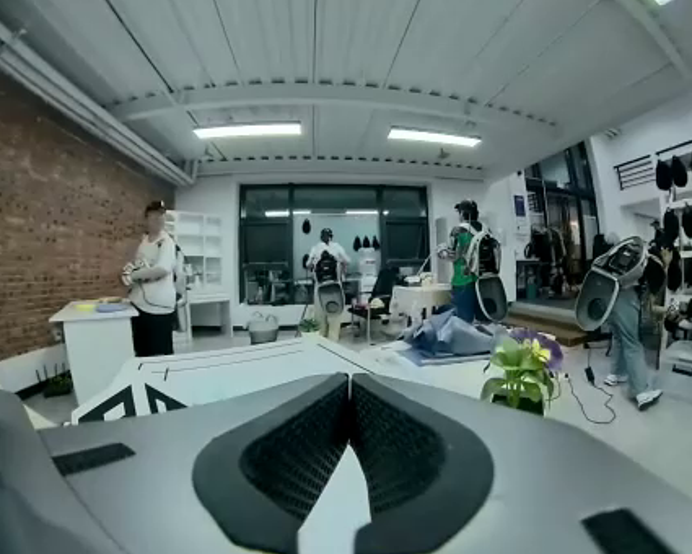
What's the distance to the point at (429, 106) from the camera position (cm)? 218.0 cm
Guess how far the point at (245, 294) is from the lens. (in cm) 406.9 cm
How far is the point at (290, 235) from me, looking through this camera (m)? 4.115 m
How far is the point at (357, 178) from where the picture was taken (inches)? 157.9 in
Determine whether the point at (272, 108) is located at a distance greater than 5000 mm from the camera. no
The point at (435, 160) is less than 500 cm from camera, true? yes
